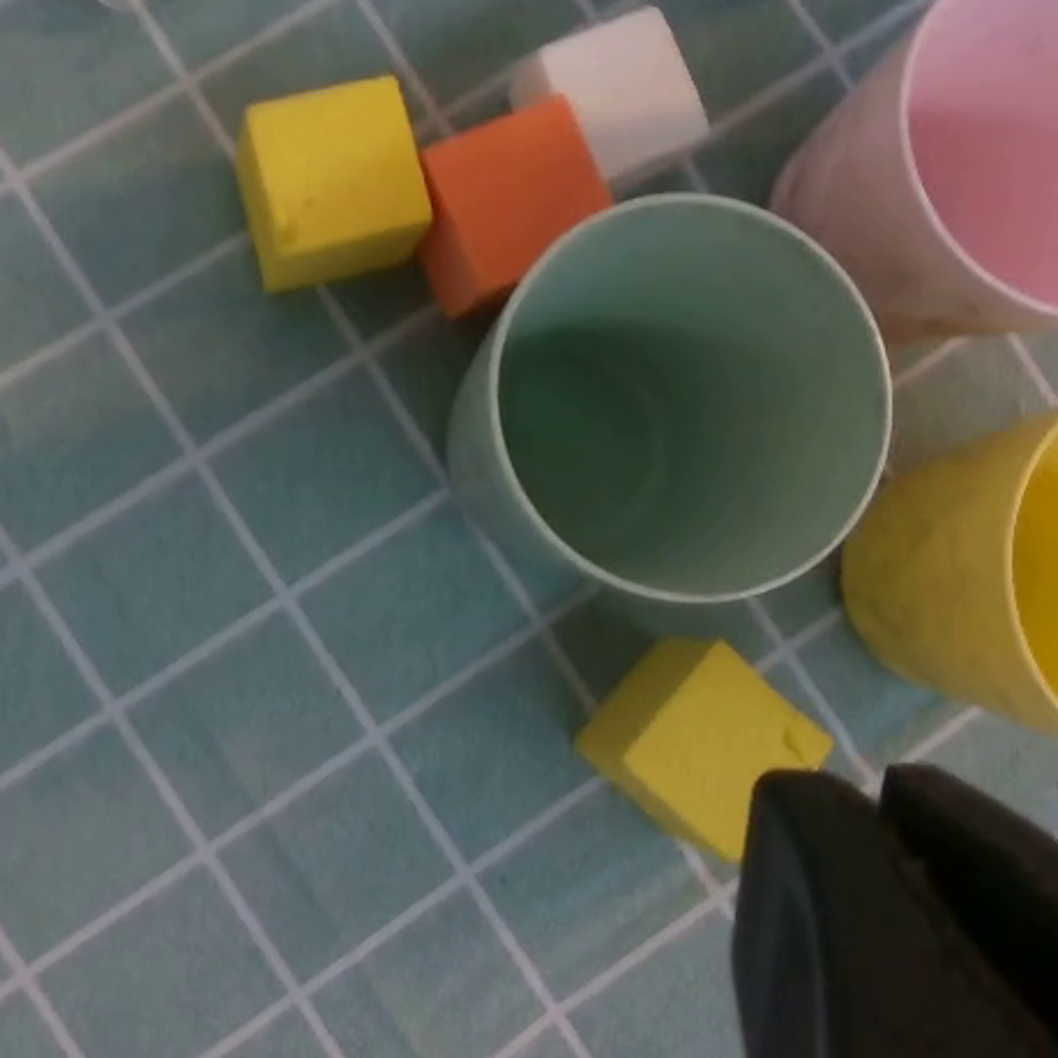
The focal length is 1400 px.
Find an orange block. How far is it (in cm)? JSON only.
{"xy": [515, 171], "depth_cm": 30.7}
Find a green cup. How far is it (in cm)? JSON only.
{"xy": [674, 402], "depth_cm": 33.2}
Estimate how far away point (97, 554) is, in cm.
32.3
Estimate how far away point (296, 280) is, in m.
0.325
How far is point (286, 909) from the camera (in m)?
0.322
